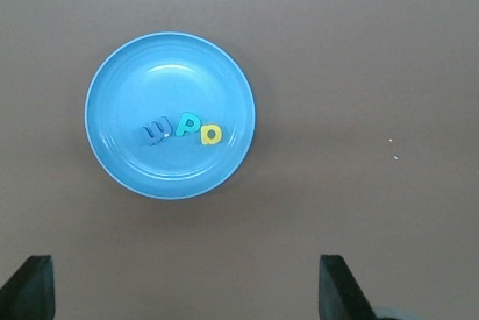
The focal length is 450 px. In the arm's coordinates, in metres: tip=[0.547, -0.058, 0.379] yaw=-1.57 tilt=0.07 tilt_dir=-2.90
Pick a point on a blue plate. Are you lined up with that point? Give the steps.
Blue plate: at (170, 101)
Where the gripper would land: (202, 98)
Gap right in the image ≈ -0.039 m
Gap up in the image ≈ -0.003 m
Image right, in the arm's axes = (cos(yaw), sin(yaw)) = (cos(-1.57), sin(-1.57)) = (0.001, -1.000)
Image up, in the arm's axes = (-sin(yaw), cos(yaw)) = (1.000, 0.001)
Move = gap right · image right + gap up · image up = -0.039 · (0.001, -1.000) + (-0.003) · (1.000, 0.001) = (-0.003, 0.039) m
New position = tip + move = (0.547, -0.058) + (-0.003, 0.039) = (0.544, -0.019) m
Distance to move = √((-0.003)² + 0.039²) = 0.039 m
Lined up (within 0.02 m)? 0.039 ≥ 0.02, so no
